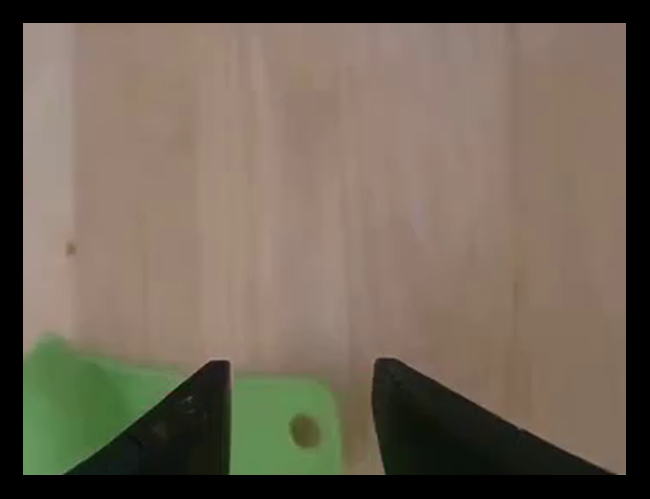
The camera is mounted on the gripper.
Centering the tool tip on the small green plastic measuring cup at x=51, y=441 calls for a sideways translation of 0.074 metres to the left.
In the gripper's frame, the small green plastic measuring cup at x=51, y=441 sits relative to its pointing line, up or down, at 0.049 metres down.
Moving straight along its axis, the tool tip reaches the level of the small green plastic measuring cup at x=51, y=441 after 0.053 metres.
